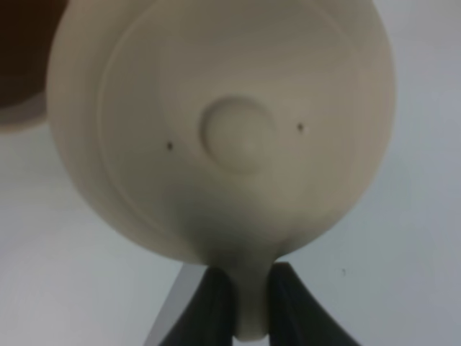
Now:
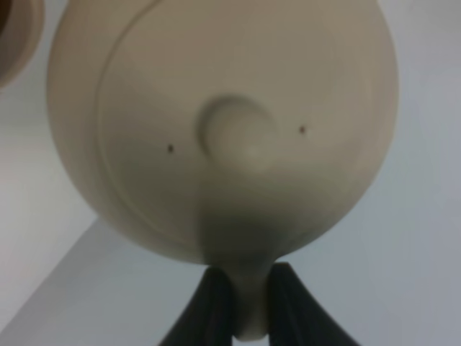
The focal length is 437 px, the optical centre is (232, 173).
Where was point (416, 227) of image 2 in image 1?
out of view
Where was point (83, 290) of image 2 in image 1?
hidden
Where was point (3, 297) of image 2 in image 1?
[134, 315]
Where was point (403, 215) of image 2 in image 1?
out of view
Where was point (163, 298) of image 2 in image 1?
hidden
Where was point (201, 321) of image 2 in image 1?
on the gripper
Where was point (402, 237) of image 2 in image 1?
out of view
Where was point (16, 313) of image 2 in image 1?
[150, 331]
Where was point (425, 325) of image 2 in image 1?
out of view
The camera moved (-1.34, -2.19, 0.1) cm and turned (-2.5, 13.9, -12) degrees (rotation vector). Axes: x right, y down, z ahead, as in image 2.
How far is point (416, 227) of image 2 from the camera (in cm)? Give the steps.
Same point in image 1: out of view, so can't triangulate
Depth by eye ~ 39.1 cm
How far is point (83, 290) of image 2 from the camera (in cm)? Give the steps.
Same point in image 1: hidden, so can't triangulate
Depth by eye ~ 39.9 cm
